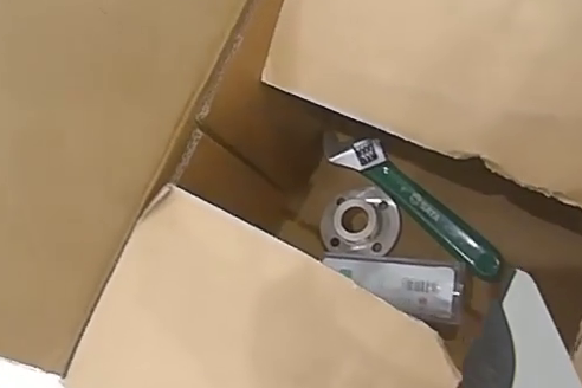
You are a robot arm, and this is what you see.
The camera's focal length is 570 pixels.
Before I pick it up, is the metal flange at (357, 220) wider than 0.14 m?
no

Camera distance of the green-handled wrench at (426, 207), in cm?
approximately 35.8 cm

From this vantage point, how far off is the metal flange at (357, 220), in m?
approximately 0.390 m

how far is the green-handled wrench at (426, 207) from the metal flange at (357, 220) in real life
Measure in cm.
approximately 4.9 cm

